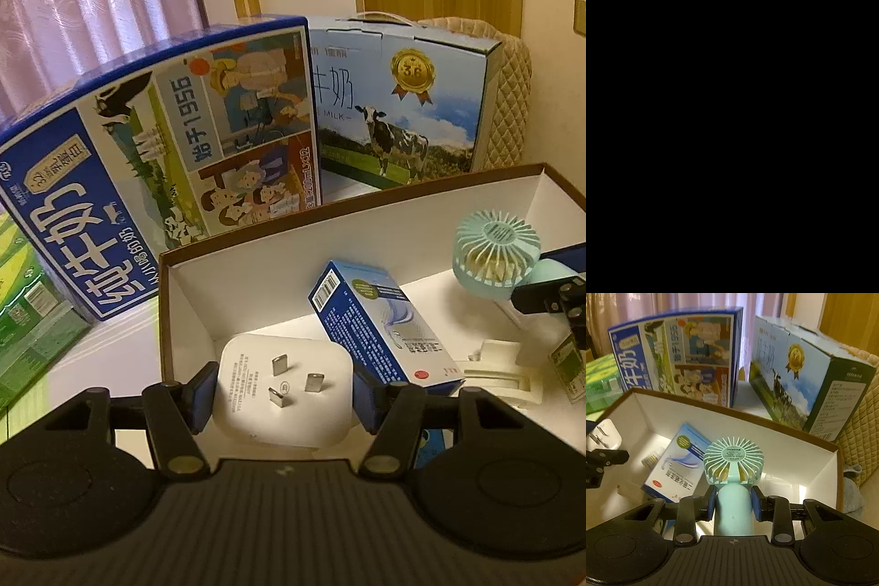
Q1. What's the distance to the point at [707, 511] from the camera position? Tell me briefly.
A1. About 92 mm from the camera.

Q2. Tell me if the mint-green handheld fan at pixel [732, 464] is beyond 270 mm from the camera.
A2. No

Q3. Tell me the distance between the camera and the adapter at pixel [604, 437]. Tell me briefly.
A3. It's roughly 165 mm from the lens.

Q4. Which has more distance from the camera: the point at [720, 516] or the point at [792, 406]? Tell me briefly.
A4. The point at [792, 406], I'd say.

